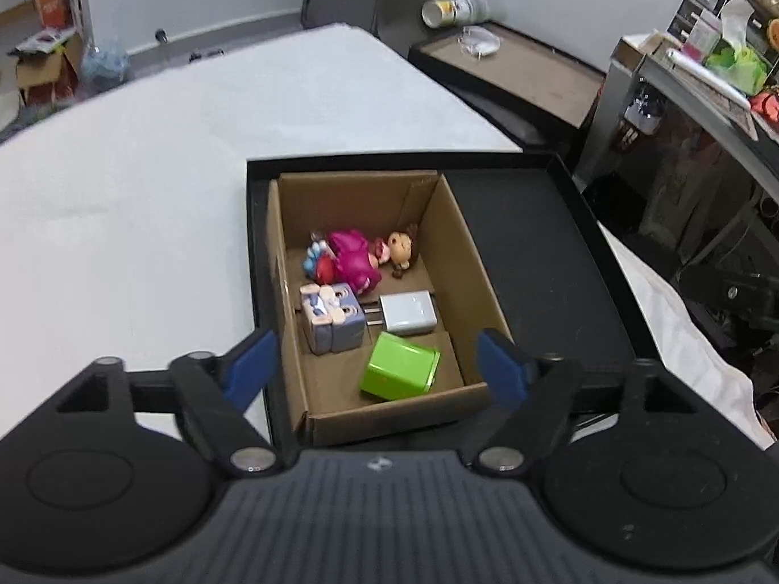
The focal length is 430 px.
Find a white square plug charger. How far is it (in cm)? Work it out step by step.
Pixel: (409, 311)
Edges: (383, 316), (435, 311)
Size in the image = sqrt((435 - 383)**2 + (316 - 311)**2) = 52 px
Physical size ~ 4.6 cm
Distance from the camera = focal length * physical size / size in the image = 430 * 4.6 / 52 = 38.0 cm
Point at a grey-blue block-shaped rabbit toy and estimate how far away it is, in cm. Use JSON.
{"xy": [331, 315], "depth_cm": 32.8}
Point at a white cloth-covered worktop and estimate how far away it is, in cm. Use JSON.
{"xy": [98, 224], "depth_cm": 39.5}
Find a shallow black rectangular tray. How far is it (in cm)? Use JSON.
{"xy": [547, 254], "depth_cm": 47.9}
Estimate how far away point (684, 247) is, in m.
0.723
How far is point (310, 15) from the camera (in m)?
1.655
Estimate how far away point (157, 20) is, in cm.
126.1
